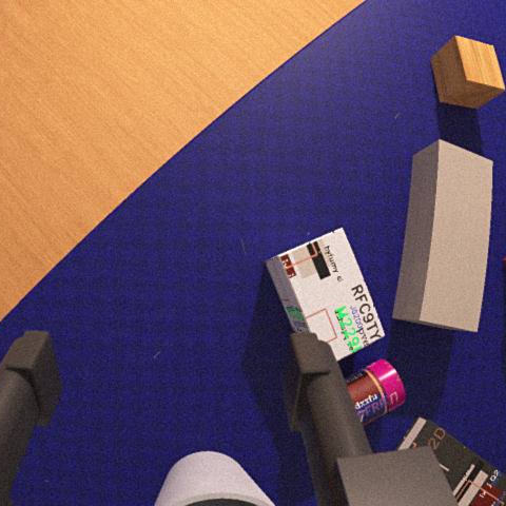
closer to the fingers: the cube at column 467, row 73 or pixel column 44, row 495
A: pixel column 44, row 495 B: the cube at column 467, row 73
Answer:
A
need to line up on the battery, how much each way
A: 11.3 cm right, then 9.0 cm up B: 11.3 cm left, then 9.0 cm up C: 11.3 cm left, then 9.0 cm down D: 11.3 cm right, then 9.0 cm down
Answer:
D
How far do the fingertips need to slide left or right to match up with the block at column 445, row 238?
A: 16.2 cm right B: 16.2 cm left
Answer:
A
